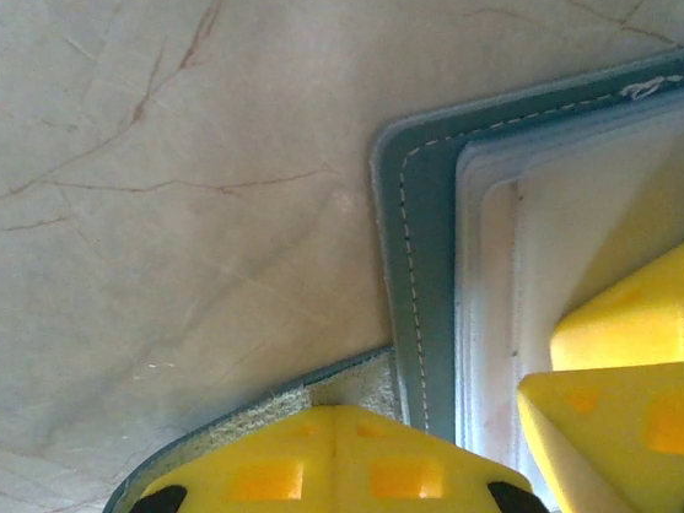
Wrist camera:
Operator: does the point at <555, 252> exceed 0.057 m in distance from the camera
Robot: yes
Operator: depth from camera for the point at <85, 55>
Measure in m.
Robot: 0.052
Operator: In this picture, how far from the camera is the point at <672, 196>, in m?
Robot: 0.082
Operator: Distance, the point at <671, 220> to the point at <22, 449>, in m?
Robot: 0.116
Operator: 0.17 m: is the point at <22, 449> farther than that from the camera?
Robot: no
